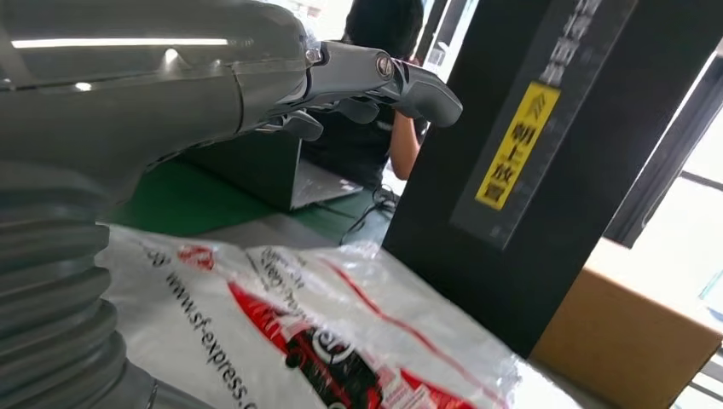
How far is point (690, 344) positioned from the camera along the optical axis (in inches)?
11.91

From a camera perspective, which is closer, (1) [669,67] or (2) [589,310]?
(1) [669,67]

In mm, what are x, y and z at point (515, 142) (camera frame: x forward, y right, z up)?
(269, 112, 47)

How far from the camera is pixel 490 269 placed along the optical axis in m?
0.283

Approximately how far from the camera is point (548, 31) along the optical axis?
0.831ft

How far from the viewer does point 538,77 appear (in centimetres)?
25.9

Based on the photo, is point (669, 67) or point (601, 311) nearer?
point (669, 67)

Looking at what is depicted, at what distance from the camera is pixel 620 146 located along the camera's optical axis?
24.1 cm

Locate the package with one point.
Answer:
(324, 342)

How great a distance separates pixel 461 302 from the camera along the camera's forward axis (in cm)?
29.6

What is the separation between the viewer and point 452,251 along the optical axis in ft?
0.973

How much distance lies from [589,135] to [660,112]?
40 millimetres

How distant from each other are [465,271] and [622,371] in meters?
0.169

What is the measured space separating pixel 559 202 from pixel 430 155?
0.331 ft

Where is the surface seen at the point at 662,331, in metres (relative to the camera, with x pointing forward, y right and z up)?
(0.307, 0.253, -0.104)

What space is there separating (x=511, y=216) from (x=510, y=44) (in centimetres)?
12.4

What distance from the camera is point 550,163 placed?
0.852ft
